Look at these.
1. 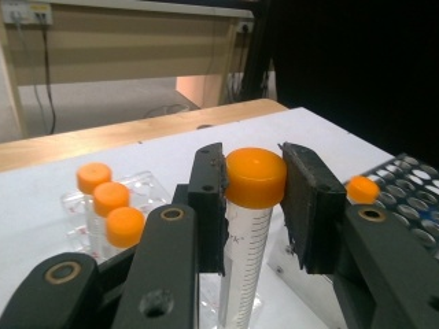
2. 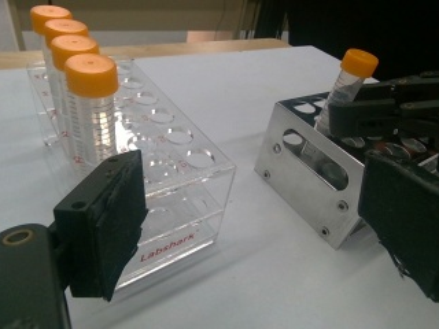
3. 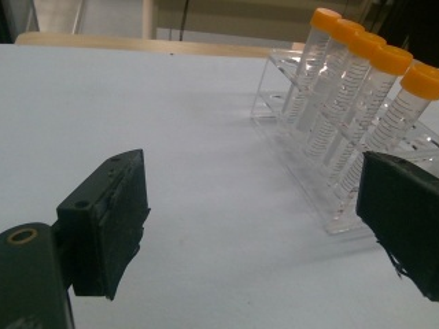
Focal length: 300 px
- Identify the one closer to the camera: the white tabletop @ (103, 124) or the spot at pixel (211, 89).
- The white tabletop @ (103, 124).
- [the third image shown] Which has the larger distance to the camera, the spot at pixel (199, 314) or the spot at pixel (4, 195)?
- The spot at pixel (4, 195).
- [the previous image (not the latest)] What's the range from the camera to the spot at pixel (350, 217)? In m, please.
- About 0.2 m.
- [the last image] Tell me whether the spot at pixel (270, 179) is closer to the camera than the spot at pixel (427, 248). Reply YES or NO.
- NO.
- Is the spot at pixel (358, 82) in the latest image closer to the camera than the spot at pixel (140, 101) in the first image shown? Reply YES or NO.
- YES.
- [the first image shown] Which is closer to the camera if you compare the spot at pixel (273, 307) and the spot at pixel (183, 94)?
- The spot at pixel (273, 307).
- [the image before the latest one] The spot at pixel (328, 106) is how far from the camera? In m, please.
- About 0.2 m.
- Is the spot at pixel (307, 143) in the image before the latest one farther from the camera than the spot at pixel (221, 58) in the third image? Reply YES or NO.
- NO.
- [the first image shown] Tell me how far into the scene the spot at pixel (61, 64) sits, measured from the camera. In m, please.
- About 1.4 m.
